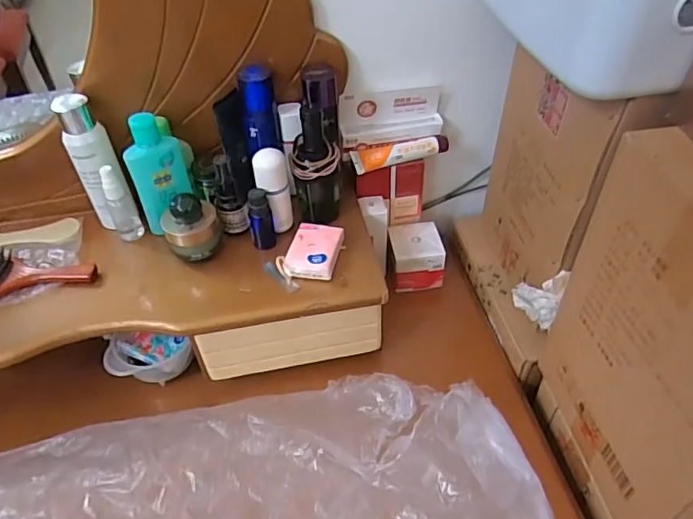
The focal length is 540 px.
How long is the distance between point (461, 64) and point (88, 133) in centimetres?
51.3

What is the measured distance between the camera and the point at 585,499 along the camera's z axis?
1.921 feet

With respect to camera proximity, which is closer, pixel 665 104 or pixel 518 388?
pixel 665 104

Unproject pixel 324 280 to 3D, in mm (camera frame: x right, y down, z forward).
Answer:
(-24, 23, 600)

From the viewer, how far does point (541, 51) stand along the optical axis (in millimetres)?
458

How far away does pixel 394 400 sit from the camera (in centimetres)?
61.6

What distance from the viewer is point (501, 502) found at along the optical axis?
0.51m

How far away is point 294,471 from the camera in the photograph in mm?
586

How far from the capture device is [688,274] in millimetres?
380

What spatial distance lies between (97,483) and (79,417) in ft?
0.56

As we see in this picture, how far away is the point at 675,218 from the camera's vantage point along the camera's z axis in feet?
1.26

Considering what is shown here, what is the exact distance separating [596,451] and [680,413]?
6.28 inches

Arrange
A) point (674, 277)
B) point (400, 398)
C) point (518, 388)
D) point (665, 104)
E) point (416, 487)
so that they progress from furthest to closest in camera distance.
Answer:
point (518, 388), point (400, 398), point (416, 487), point (665, 104), point (674, 277)

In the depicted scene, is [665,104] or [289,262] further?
[289,262]

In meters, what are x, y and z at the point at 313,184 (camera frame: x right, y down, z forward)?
(-0.039, -0.091, 0.650)

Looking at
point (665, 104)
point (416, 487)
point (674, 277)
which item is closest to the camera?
point (674, 277)

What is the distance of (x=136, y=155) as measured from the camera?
1.961ft

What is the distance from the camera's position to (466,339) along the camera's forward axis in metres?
0.76

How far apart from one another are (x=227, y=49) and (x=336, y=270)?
0.28 metres

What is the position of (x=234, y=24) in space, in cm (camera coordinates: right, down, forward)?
(-12.3, -25.7, 58.8)

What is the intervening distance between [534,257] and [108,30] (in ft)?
1.78

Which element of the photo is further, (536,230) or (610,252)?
(536,230)

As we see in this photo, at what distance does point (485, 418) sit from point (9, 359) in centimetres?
50.2
